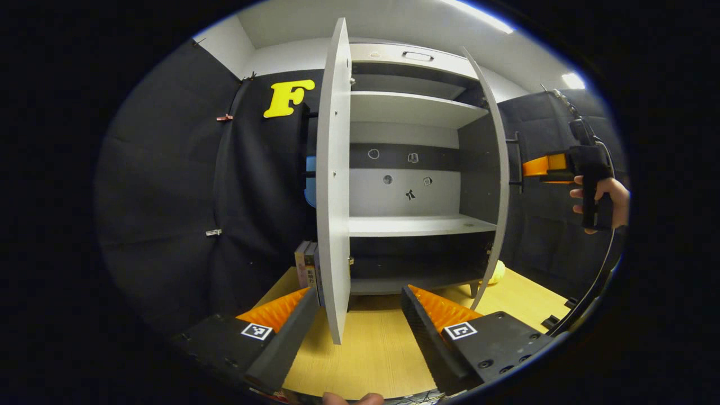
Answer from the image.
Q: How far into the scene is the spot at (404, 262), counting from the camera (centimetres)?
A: 69.0
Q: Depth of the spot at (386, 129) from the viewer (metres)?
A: 0.712
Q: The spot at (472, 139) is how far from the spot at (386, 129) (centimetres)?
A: 37.3
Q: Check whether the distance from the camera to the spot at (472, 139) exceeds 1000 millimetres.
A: nope
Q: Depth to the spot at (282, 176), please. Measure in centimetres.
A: 89.7
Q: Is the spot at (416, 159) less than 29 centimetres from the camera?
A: nope
